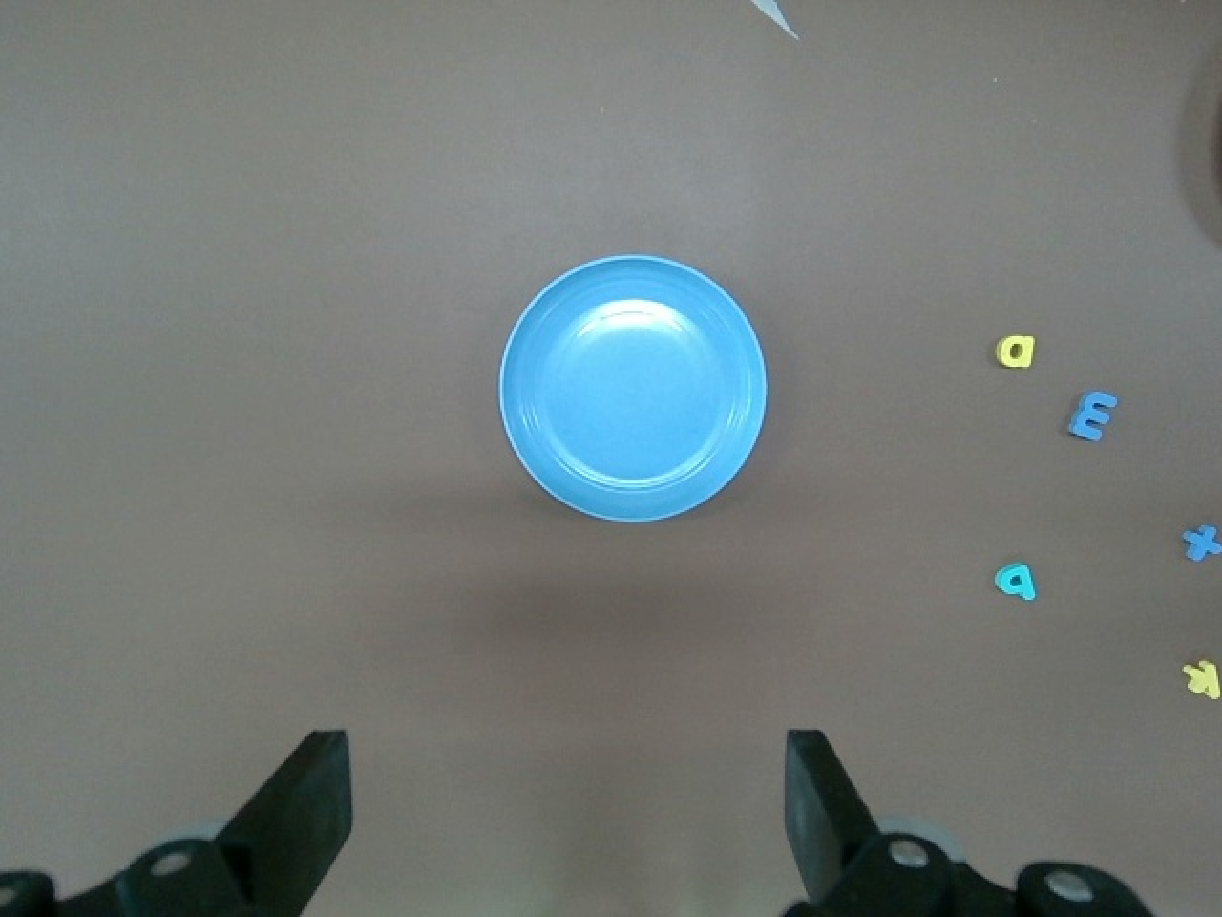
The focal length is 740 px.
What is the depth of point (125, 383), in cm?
57.0
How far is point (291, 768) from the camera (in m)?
0.130
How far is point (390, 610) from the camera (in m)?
0.603
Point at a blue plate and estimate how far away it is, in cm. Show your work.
Location: (634, 381)
Endpoints: (632, 256), (632, 520)
Apparent span = 520 − 256 = 264 px
True span ≈ 19.6 cm
Distance from the camera = focal length × true span ÷ apparent span = 740 × 19.6 ÷ 264 = 54.9 cm
